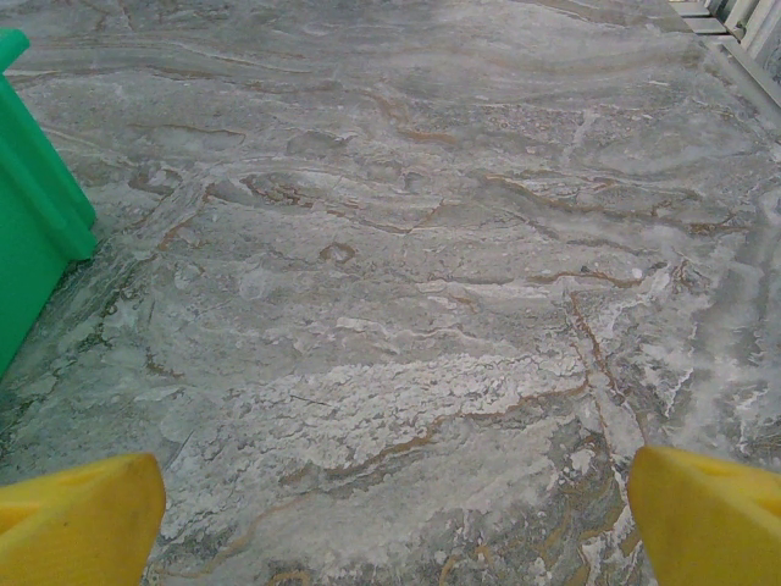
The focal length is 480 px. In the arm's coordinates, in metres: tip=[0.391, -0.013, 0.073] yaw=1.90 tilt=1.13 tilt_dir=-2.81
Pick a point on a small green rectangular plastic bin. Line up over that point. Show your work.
Small green rectangular plastic bin: at (46, 216)
Spot straight below the gripper: (398, 540)
Offset right in the picture ≈ -0.126 m
Offset up in the picture ≈ 0.100 m
Picture right, in the arm's axes = (cos(yaw), sin(yaw)) = (cos(1.90), sin(1.90)) = (-0.323, 0.946)
Picture up, in the arm's axes = (-sin(yaw), cos(yaw)) = (-0.946, -0.323)
Move = offset right × picture right + offset up × picture up = -0.126 × (-0.323, 0.946) + 0.100 × (-0.946, -0.323) = (-0.054, -0.151) m
Goal = tip + move = (0.391, -0.013) + (-0.054, -0.151) = (0.337, -0.164) m
Length of the move = √((-0.054)² + (-0.151)²) = 0.160 m
Lined up to begin with (within 0.02 m)? 0.160 ≥ 0.02, so no
